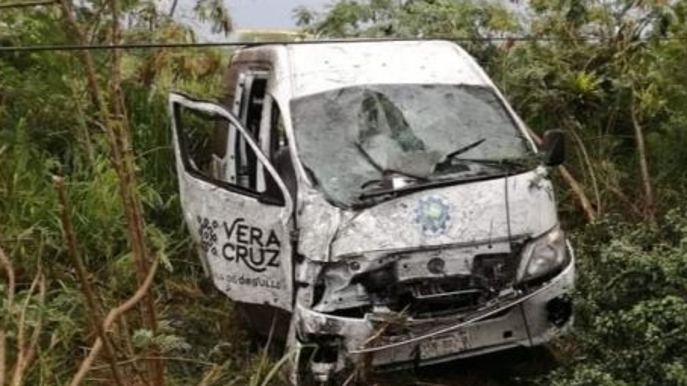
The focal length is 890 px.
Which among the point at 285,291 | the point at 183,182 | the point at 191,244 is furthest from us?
the point at 191,244

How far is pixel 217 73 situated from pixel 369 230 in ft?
18.2

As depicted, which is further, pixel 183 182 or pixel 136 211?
pixel 183 182

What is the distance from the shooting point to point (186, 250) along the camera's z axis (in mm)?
7309

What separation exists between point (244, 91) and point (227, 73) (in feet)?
2.94

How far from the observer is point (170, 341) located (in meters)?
4.24

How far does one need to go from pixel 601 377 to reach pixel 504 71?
5.21 meters

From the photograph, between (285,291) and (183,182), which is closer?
(285,291)

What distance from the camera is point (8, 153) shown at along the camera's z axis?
7.02 meters

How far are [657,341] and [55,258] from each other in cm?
420

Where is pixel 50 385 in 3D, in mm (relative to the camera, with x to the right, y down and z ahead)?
(-1484, 977, 4673)

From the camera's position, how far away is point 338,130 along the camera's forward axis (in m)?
5.51

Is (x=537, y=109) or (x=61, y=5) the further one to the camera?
(x=537, y=109)

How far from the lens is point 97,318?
10.2 ft

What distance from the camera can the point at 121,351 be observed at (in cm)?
447

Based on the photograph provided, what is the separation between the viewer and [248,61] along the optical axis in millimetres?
6803

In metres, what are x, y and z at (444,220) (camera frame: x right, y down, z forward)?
(0.55, 0.15, 4.88)

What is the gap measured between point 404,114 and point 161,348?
221cm

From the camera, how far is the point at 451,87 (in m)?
5.95

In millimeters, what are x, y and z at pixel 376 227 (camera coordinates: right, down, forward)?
(177, 188, 4838)

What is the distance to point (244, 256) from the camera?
5.40 metres

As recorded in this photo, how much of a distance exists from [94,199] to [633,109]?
511 centimetres

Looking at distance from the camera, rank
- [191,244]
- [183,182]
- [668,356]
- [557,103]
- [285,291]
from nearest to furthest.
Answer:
[668,356], [285,291], [183,182], [191,244], [557,103]
